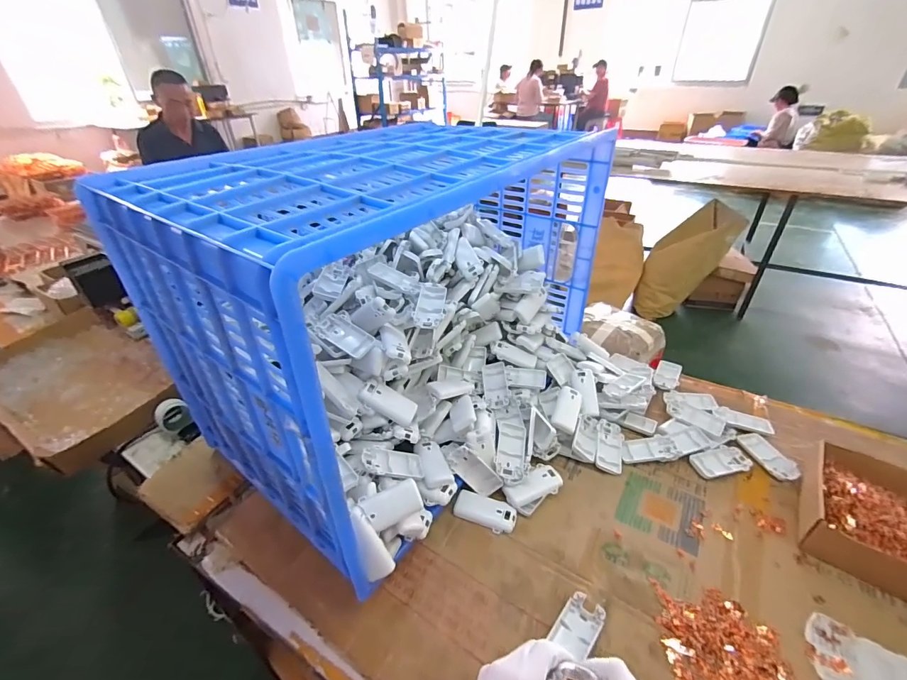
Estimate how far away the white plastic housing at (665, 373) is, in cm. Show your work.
Endpoints: (672, 362), (664, 390)
Actual span ~ 6.5 cm
Span in the image = sqrt((672 - 664)**2 + (390 - 362)**2) = 29 px
Focal length ~ 400 px
Depth = focal length * actual span / span in the image = 400 * 6.5 / 29 = 89.7 cm
